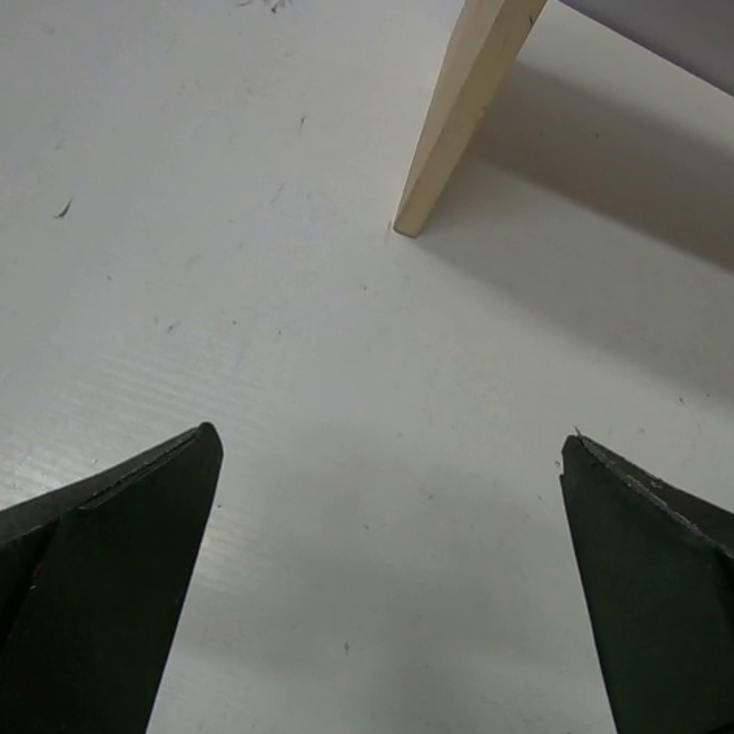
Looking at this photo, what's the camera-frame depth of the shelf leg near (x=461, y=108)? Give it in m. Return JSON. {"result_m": 0.270}
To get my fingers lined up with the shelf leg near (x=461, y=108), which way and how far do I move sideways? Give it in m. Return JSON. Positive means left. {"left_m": -0.026}
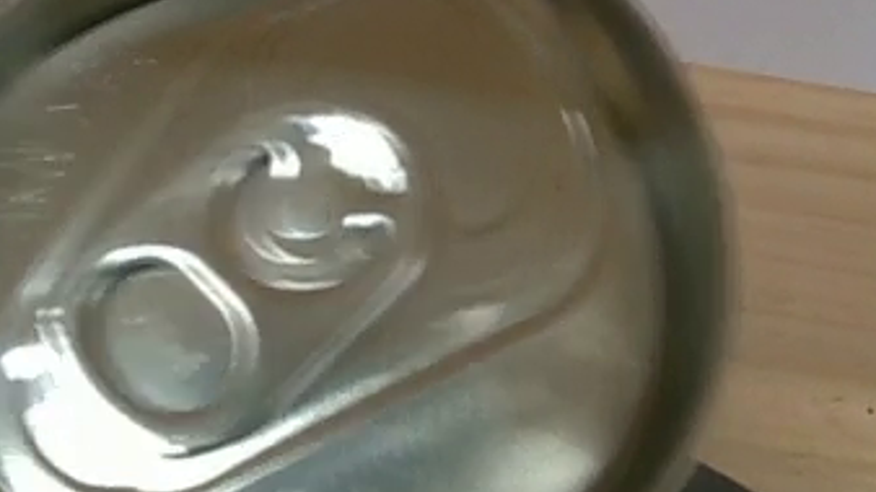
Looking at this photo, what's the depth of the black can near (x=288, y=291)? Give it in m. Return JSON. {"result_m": 0.080}
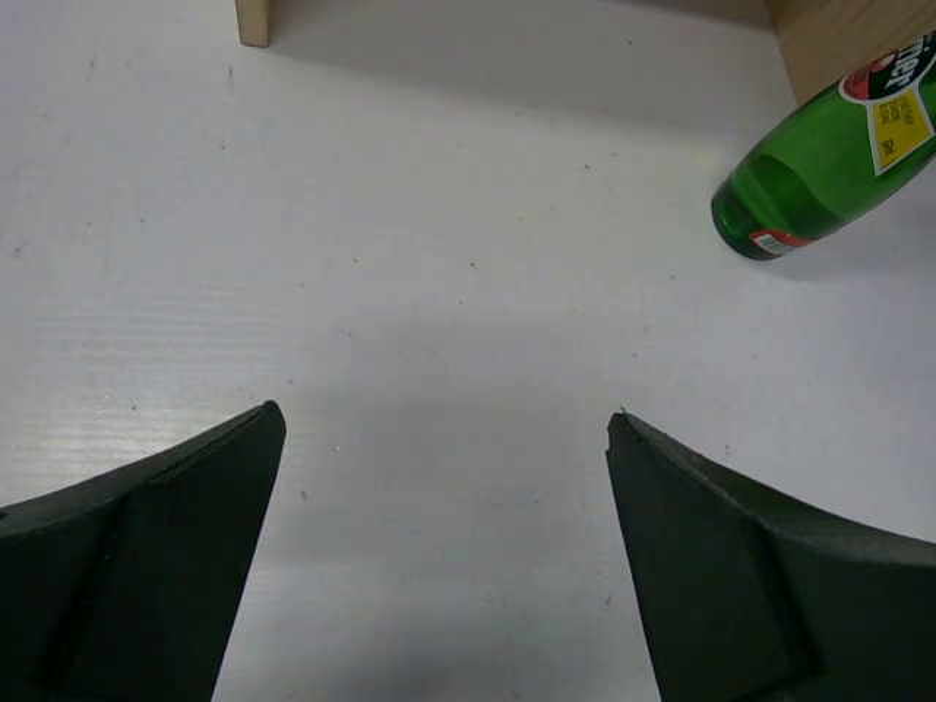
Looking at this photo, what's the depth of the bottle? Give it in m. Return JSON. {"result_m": 0.284}
